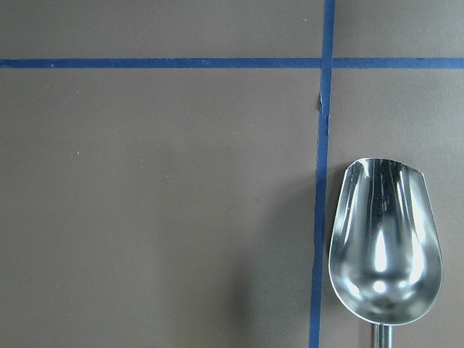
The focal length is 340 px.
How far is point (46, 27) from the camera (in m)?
0.35
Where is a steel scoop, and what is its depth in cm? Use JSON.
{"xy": [384, 246], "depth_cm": 31.3}
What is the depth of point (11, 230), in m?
0.37
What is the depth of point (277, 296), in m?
0.34
